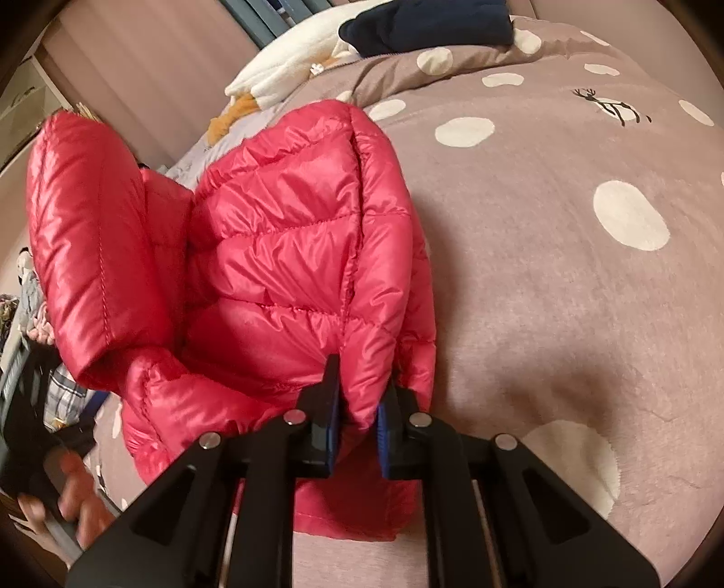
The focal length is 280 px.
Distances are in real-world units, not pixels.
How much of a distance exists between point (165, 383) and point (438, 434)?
0.371 ft

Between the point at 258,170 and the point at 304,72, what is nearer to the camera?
the point at 258,170

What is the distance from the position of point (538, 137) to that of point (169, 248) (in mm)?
316

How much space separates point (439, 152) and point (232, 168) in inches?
7.63

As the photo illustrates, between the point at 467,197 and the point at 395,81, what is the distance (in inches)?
12.88

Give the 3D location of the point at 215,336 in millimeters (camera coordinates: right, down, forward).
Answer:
(-91, 25, 152)

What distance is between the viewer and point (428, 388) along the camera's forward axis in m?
0.117

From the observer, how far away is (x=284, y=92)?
52.2cm

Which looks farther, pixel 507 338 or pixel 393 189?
pixel 507 338

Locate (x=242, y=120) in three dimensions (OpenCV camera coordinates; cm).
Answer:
(-29.3, -42.6, 53.3)

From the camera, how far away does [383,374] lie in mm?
95

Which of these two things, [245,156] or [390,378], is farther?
[245,156]

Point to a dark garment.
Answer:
(426, 23)

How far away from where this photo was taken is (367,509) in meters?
0.086

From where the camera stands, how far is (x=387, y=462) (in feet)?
0.217

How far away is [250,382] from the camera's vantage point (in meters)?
0.147

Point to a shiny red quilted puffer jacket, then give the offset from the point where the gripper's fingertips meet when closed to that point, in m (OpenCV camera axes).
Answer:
[280, 234], offset (-0.044, -0.068, 0.009)

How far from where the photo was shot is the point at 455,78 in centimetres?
33.6

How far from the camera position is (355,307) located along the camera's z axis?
0.102 metres
